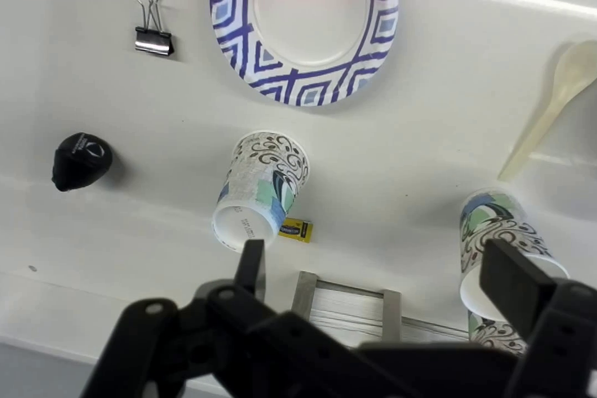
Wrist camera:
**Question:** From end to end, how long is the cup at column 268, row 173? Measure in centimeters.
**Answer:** 12.8

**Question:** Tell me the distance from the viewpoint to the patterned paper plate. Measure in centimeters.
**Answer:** 36.4

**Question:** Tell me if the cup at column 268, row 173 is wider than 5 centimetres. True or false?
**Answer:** True.

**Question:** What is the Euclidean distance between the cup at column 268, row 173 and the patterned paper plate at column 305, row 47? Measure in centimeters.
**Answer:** 11.8

